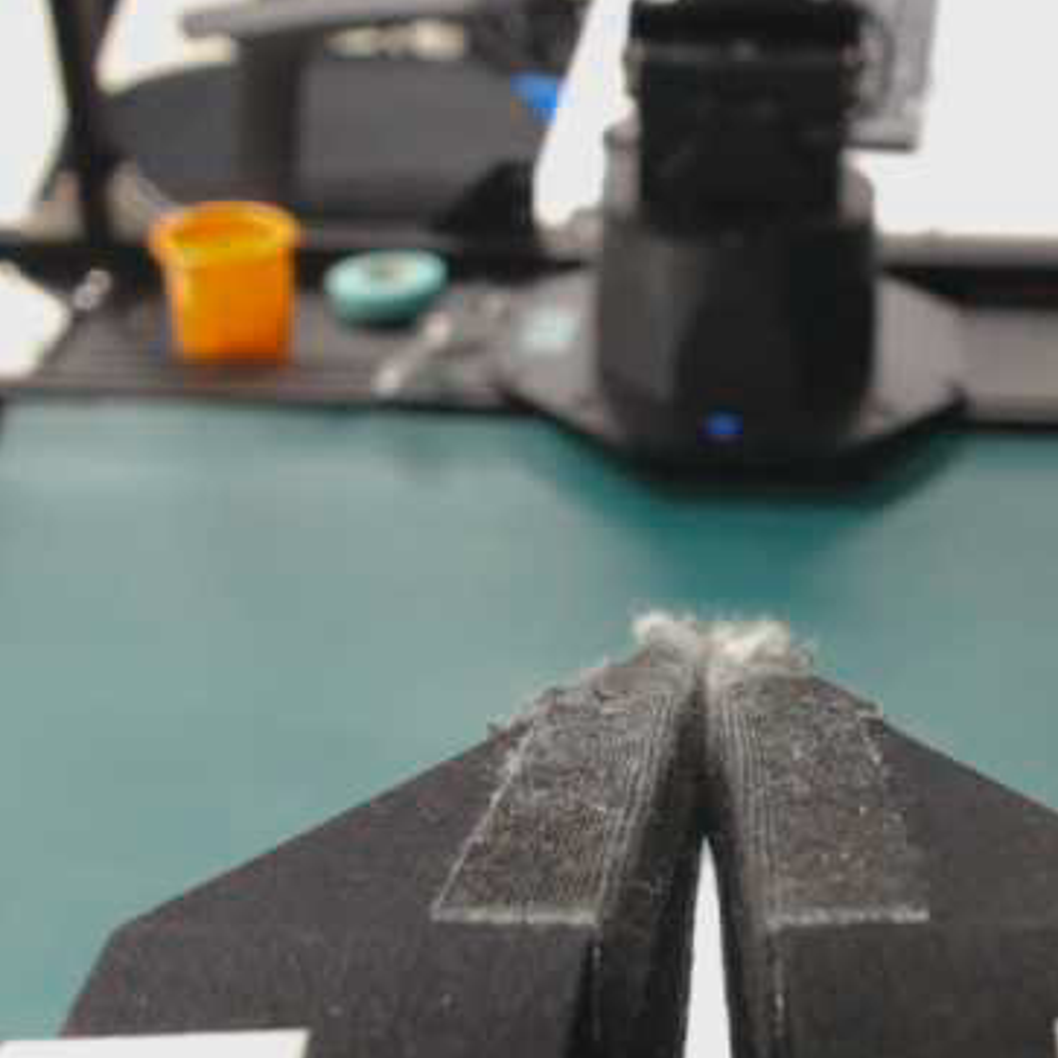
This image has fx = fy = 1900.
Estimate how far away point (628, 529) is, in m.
0.782
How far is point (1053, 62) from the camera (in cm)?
135.0
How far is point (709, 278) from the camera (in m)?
0.793
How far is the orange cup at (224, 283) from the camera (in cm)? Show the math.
Actual span ≈ 8.0 cm
Edges: (224, 202), (224, 359)
Span in the image = 359 − 202 = 157 px
Depth = focal length × actual span / span in the image = 1900 × 8.0 / 157 = 96.8 cm
